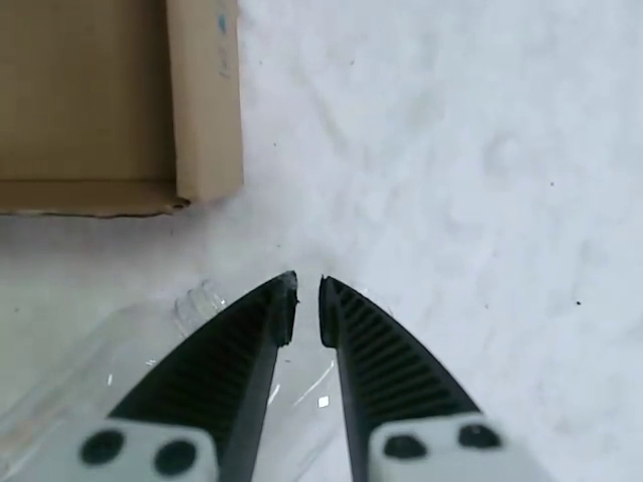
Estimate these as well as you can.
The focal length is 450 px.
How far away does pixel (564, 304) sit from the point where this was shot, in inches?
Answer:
Around 6.4 in
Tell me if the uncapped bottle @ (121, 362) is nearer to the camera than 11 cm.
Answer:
No
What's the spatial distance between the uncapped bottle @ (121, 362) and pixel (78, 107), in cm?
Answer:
Around 9.4 cm
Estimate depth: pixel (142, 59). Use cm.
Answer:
Around 15.3 cm
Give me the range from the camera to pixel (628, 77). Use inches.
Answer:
Around 5.9 in
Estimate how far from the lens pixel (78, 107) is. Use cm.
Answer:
Around 15.6 cm
